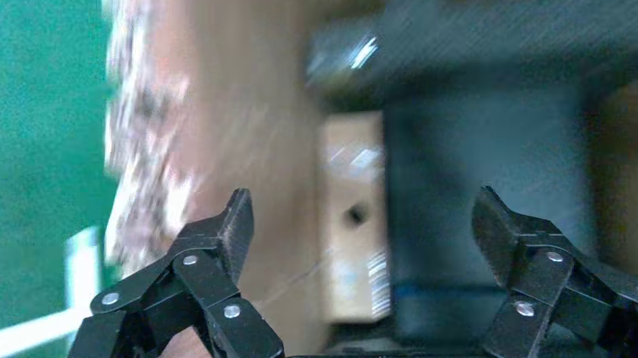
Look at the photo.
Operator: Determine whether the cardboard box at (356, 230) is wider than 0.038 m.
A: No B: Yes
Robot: B: Yes
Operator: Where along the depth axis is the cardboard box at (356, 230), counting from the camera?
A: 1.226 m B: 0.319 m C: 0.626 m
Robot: B: 0.319 m
